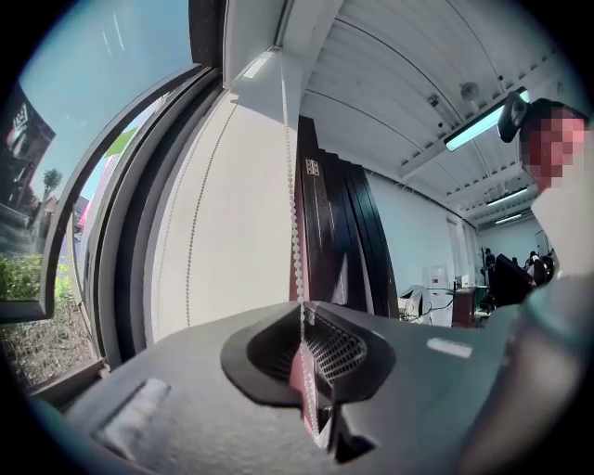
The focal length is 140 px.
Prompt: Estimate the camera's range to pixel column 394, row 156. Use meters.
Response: The camera is 1.663 m from pixel column 394, row 156.

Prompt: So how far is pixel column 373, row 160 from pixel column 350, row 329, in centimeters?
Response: approx 236.5 cm

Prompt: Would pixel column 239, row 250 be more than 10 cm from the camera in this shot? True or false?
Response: True.

